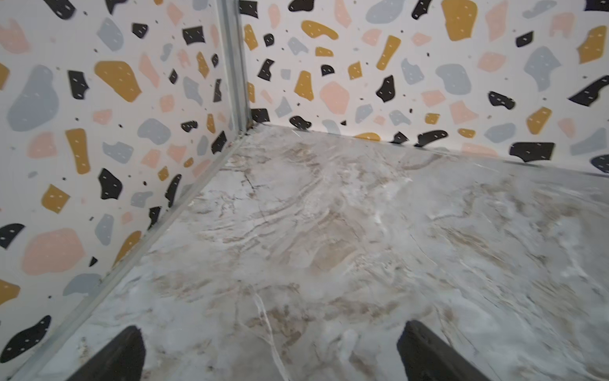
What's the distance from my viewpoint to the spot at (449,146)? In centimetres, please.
Around 52.2 cm.
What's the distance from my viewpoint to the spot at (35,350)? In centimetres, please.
Around 26.1 cm.
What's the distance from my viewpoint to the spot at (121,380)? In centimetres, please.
Around 7.2 cm.
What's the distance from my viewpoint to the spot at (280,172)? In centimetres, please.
Around 43.5 cm.
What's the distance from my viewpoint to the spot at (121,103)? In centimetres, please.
Around 31.8 cm.
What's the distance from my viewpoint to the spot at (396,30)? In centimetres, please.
Around 44.0 cm.
